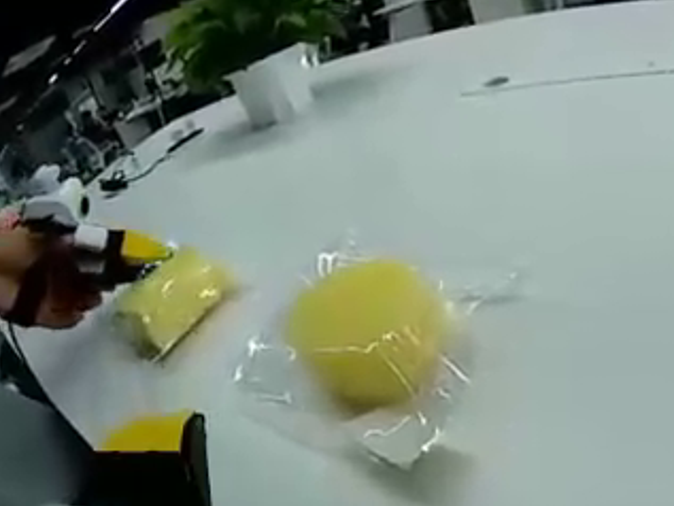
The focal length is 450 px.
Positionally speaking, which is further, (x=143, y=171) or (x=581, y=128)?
(x=143, y=171)

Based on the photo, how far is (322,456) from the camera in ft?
0.691

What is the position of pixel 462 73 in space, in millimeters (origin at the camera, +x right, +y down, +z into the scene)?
(197, -299, 680)

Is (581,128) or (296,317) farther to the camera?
(581,128)

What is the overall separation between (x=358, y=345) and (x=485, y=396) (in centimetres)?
6.5

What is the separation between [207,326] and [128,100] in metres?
6.264

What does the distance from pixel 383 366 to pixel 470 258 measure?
11.4 cm

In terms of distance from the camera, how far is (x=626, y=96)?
385mm

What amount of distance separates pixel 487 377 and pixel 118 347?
353mm

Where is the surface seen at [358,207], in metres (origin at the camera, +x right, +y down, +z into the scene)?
(0.019, -0.042, 0.415)

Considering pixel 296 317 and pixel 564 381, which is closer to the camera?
pixel 564 381

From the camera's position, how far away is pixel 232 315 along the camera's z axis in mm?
353

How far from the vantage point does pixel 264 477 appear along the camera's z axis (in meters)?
0.214

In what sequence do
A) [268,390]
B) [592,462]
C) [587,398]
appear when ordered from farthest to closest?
[268,390]
[587,398]
[592,462]

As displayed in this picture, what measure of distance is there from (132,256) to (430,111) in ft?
1.338

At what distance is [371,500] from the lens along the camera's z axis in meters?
0.179

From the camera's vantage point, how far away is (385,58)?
1071 mm

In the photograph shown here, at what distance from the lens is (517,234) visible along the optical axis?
11.09 inches

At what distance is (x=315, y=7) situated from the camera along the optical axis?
0.773 m

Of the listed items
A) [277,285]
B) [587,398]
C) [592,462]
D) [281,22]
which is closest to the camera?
[592,462]

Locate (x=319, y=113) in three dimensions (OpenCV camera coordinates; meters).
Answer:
(-0.039, -0.251, 0.796)

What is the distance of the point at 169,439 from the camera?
0.093 metres

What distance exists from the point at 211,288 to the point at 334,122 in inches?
16.70
